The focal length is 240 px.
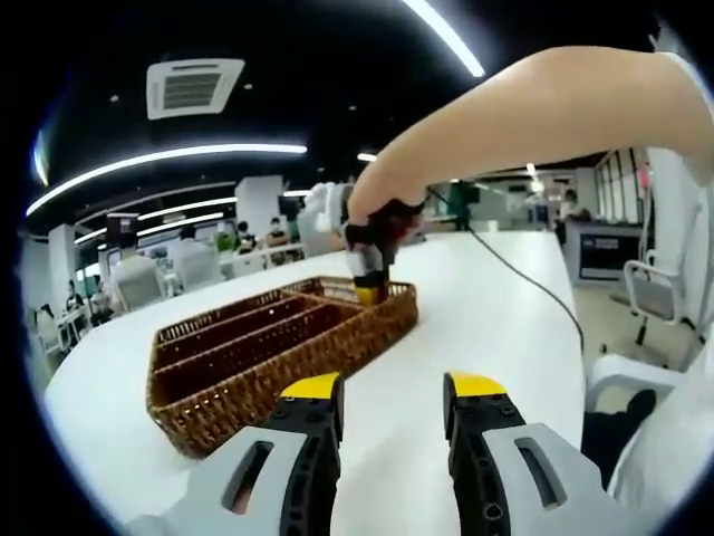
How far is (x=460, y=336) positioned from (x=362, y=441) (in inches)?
6.90

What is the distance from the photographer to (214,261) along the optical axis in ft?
5.88

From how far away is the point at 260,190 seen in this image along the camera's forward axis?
373.2cm

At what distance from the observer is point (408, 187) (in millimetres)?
248

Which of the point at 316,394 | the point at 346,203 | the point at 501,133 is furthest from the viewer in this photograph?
the point at 346,203

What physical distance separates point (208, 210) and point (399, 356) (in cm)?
496.3

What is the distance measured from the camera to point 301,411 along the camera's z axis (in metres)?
0.07

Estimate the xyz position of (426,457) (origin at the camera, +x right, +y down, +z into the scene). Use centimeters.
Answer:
(2.9, 11.6, 11.7)

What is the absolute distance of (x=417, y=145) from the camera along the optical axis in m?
0.20

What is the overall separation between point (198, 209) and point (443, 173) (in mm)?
4961

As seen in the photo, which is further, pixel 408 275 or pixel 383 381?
pixel 408 275

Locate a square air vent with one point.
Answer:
(193, 87)

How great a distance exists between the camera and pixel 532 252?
690 mm

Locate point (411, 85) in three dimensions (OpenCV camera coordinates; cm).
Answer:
(35.8, -231.0, 218.9)

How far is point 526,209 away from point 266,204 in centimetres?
467.1

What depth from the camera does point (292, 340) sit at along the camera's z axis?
0.864ft

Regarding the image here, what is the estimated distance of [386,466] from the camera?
4.46 inches

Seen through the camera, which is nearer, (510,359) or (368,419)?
(368,419)
